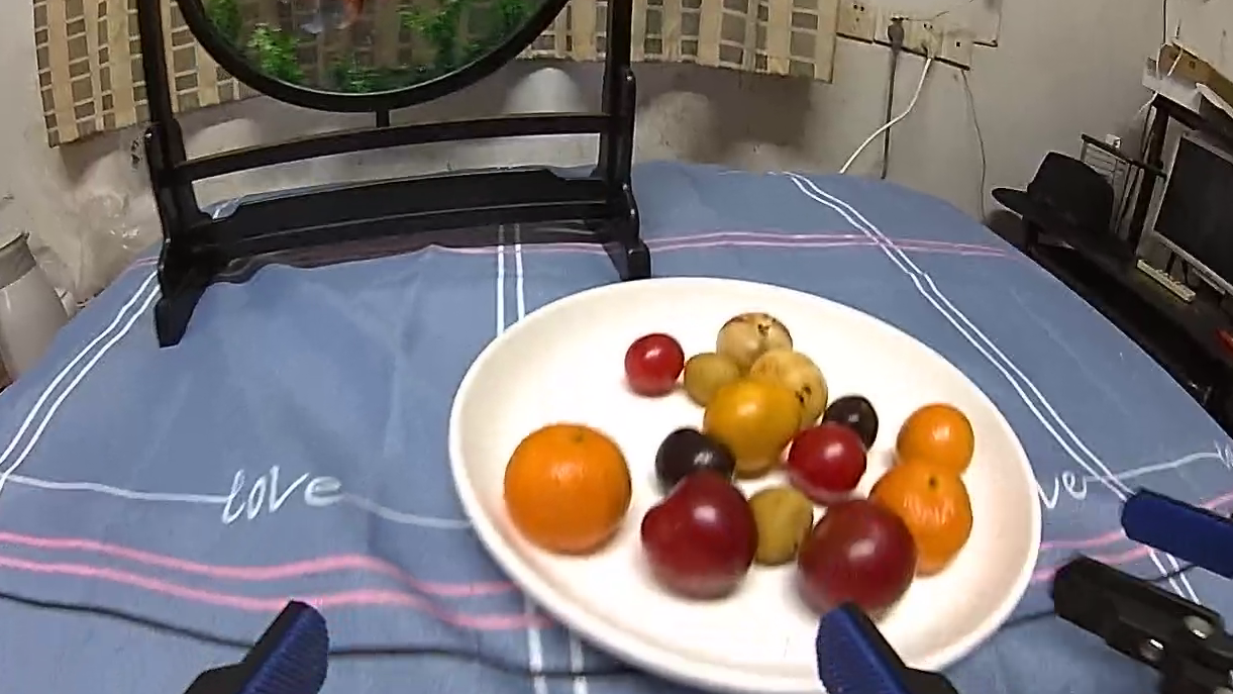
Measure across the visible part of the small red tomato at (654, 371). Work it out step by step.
Physical size ≈ 2.9 cm
Edges: (654, 333), (654, 395)
Size in pixels = 395 − 333 = 62 px
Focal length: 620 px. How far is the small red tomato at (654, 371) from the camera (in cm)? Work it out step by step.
Depth = focal length × physical size / size in pixels = 620 × 2.9 / 62 = 29.0 cm
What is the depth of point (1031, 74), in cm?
91.8
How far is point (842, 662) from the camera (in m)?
0.10
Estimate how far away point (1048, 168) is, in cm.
88.7
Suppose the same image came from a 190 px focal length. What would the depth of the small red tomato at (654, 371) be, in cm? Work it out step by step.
Depth = focal length × physical size / size in pixels = 190 × 2.9 / 62 = 8.9 cm
